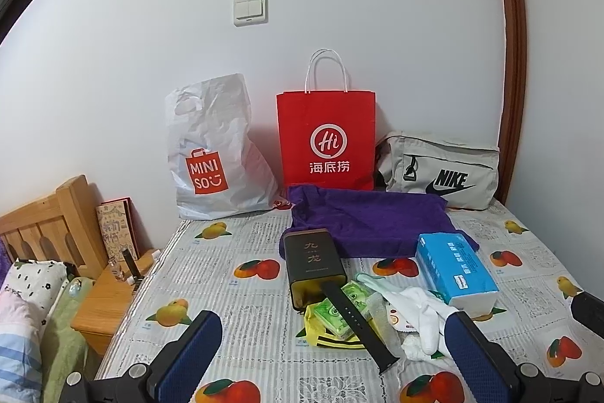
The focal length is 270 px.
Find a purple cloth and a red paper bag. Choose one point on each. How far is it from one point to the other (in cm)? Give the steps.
Purple cloth: at (369, 220), depth ≈ 58.6 cm
Red paper bag: at (328, 140), depth ≈ 59.2 cm
Difference across the image ≈ 20.9 cm
Depth difference = 59.2 − 58.6 = 0.6 cm
Straight-line distance = √(difference across the image² + depth difference²) = √(20.9² + 0.6²) = 20.9 cm
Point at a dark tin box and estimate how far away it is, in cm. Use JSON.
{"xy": [313, 270], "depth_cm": 36.5}
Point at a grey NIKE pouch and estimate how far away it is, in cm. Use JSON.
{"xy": [443, 172], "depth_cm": 61.5}
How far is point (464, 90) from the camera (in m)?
0.660
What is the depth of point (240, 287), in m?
0.420
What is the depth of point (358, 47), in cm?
57.6
